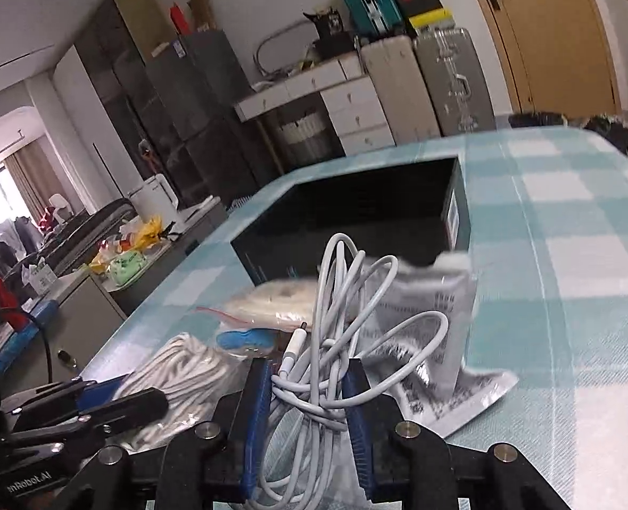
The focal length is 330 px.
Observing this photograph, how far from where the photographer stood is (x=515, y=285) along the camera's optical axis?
0.673 feet

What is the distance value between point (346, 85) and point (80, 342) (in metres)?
1.885

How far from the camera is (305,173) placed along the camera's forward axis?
2.247 feet

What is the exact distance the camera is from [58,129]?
101.57 inches

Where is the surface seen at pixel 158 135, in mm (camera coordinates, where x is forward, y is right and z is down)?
(2578, -1383, -1109)

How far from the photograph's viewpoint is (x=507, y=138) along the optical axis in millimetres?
468

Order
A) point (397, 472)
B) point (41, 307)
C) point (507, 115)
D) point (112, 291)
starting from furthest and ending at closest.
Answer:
1. point (507, 115)
2. point (112, 291)
3. point (41, 307)
4. point (397, 472)

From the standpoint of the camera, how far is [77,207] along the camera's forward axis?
3.249 m

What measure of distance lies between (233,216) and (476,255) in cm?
46.1

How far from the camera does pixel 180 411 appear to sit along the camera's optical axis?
0.158 m

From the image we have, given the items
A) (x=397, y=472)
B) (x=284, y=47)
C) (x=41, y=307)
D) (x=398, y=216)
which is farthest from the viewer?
(x=284, y=47)

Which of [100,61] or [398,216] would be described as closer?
[398,216]

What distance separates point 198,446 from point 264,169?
2.535 m

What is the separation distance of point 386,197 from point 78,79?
3.675m

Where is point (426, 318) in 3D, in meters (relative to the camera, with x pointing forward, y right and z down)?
(0.155, 0.056, 0.031)

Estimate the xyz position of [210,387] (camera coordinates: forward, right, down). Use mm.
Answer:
(167, -59, 74)

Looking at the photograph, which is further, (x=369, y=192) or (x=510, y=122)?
(x=510, y=122)

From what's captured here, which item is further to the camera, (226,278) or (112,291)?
(112,291)

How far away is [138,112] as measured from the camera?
8.084 ft

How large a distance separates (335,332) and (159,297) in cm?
39.3

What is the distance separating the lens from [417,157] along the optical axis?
0.515m

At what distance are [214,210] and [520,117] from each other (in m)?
1.295

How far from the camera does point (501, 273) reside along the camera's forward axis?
0.222m
